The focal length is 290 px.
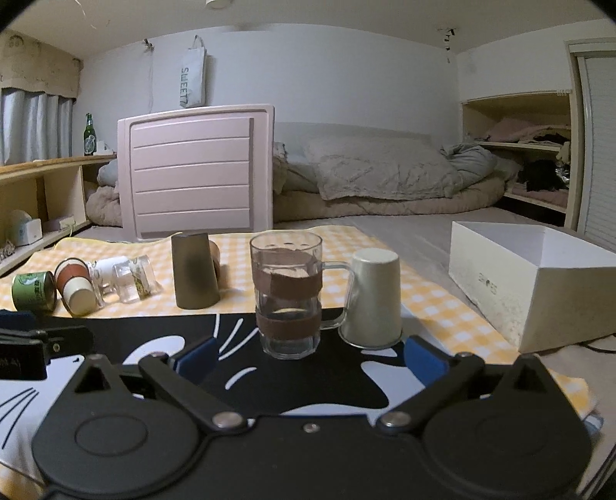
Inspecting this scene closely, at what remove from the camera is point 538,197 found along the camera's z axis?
1042 mm

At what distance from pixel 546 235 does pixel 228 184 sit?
34.71 inches

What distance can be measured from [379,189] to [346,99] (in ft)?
1.944

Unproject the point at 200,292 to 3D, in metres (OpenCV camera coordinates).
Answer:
(-0.175, 0.039, 0.415)

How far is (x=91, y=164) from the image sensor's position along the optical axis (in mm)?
972

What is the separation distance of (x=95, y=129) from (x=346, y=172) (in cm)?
135.8

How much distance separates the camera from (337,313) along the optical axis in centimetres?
40.6

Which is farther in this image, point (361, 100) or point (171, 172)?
point (361, 100)

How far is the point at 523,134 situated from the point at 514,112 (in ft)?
0.848

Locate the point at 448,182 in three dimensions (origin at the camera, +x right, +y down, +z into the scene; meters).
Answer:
(0.607, -0.383, 1.156)

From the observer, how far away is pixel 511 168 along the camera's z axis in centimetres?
124.4

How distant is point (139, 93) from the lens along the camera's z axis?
1069mm

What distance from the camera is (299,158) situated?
1.197 meters

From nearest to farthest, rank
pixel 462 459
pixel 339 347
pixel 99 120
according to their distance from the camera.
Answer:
pixel 462 459 → pixel 339 347 → pixel 99 120

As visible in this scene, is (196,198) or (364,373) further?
(196,198)

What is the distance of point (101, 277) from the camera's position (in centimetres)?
44.4

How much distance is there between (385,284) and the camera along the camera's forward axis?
0.310 metres

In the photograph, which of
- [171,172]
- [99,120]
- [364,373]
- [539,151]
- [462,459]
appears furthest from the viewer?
[99,120]

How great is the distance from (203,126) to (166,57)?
2.712 feet

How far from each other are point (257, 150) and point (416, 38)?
49.12 inches

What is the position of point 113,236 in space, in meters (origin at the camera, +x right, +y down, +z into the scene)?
(-0.725, -0.109, 0.848)

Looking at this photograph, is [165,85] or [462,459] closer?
[462,459]

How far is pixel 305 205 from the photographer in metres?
1.069
